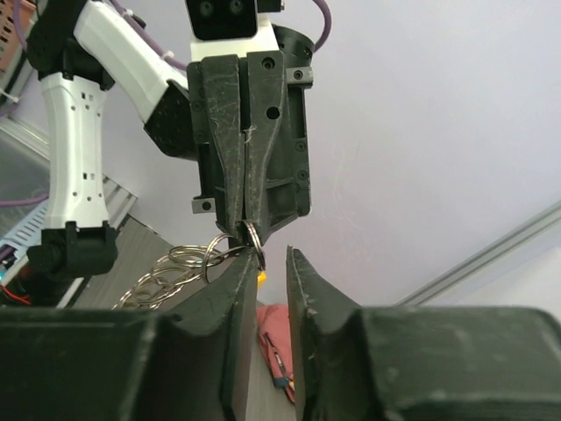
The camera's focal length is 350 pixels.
From the camera, how far is pixel (557, 108)? -> Roughly 26.5 in.
In three-dimensional space, how far apart are pixel (35, 296) and pixel (374, 351)? -> 22.2 in or so.
Of the two, pixel (374, 351) and pixel (164, 228), which one is farther back? -> Pixel (164, 228) is further.
